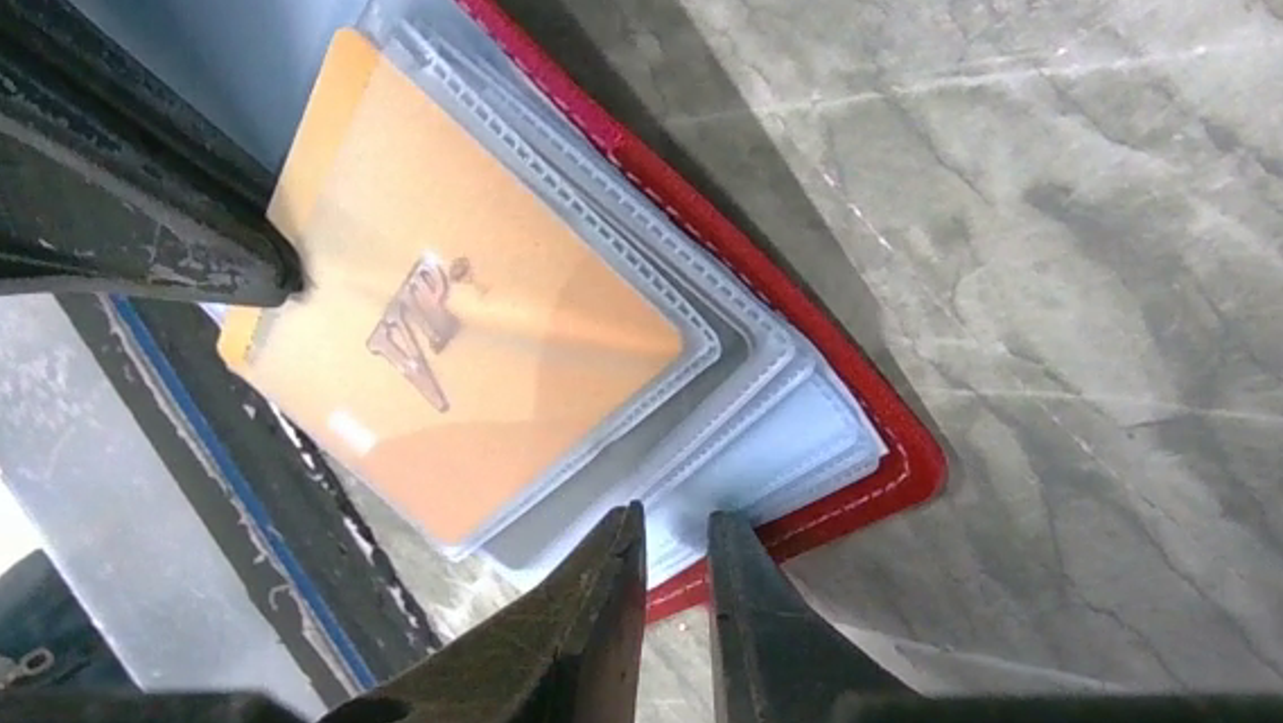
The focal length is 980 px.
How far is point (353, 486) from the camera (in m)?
0.25
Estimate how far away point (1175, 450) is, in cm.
10.3
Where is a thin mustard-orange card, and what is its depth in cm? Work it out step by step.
Pixel: (466, 344)
Endpoints: (278, 184), (569, 448)
Size in pixels = √((569 - 278)² + (448 - 184)²) = 393 px
Actual size ≈ 5.4 cm
Depth = focal length × actual size / size in pixels = 980 × 5.4 / 393 = 13.5 cm
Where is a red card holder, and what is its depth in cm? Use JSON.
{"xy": [911, 473], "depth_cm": 12.4}
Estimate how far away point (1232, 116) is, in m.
0.09
